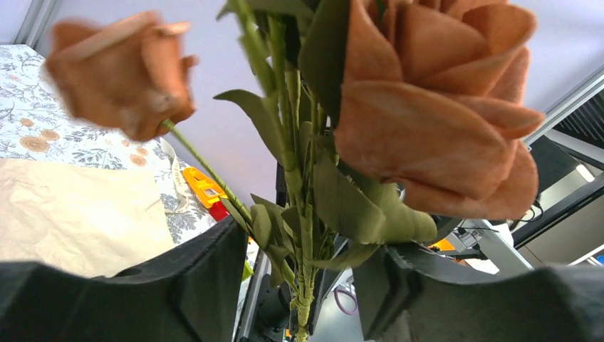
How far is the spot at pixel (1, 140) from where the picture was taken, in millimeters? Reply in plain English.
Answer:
Somewhere near 490 mm.
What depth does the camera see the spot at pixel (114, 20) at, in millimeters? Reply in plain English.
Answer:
Its depth is about 687 mm.
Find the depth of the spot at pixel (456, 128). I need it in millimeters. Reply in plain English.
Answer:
Roughly 63 mm from the viewpoint.
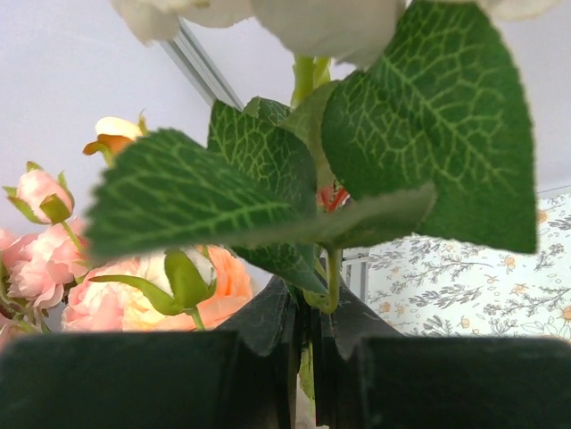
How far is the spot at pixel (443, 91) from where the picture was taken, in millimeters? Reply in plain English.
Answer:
Somewhere near 61 mm.
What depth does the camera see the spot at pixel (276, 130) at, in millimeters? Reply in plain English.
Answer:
Its depth is about 84 mm.
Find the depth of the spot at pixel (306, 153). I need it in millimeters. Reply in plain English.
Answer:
Roughly 85 mm from the viewpoint.
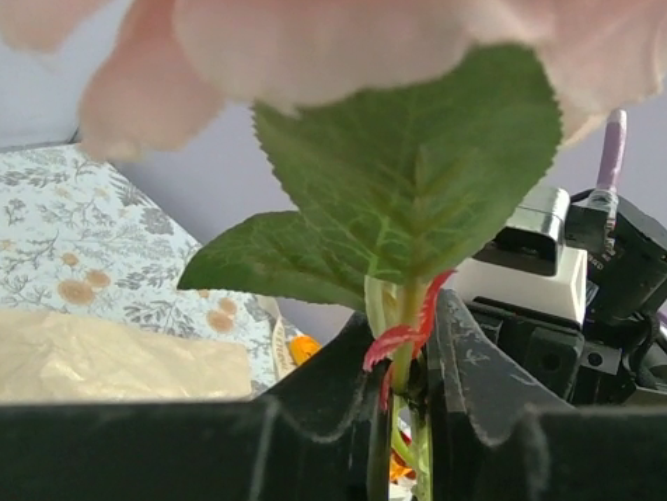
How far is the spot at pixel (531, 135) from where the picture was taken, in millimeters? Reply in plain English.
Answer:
Somewhere near 75 mm.
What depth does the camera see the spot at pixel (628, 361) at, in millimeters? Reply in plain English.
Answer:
Its depth is about 331 mm.
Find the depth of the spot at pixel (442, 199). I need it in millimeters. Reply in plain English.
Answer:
Roughly 84 mm from the viewpoint.
